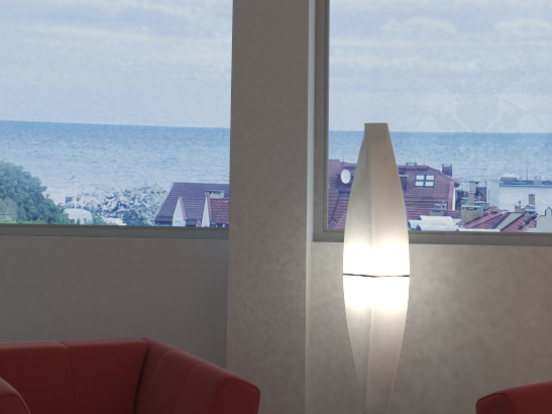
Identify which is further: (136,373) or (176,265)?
(176,265)

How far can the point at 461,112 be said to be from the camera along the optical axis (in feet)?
15.6

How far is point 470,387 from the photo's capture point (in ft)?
15.1

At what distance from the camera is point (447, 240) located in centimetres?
473

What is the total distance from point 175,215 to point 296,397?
3.95 ft

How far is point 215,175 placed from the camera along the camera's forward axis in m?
4.96

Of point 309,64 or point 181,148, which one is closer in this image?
point 309,64

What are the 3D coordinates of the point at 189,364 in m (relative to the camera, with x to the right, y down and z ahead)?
(-0.37, 0.66, 3.85)

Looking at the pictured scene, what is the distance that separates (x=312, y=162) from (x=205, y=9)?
3.56 feet

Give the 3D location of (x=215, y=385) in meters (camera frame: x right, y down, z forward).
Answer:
(-0.24, 0.70, 3.59)

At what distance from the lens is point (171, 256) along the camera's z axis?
4854mm

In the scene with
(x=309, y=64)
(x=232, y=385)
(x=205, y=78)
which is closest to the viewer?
(x=232, y=385)

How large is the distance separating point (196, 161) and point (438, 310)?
153cm

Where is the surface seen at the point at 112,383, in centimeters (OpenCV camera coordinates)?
(-72, 78, 400)

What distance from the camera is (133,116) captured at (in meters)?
5.05

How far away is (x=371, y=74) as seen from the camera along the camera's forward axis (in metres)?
4.84

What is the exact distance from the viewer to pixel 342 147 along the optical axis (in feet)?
15.9

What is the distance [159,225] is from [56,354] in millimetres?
1236

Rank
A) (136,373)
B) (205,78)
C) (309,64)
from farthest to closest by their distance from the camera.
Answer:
(205,78), (309,64), (136,373)

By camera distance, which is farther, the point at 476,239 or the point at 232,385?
the point at 476,239

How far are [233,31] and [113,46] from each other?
0.84m

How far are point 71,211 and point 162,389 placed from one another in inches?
61.5

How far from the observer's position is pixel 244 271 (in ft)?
15.1
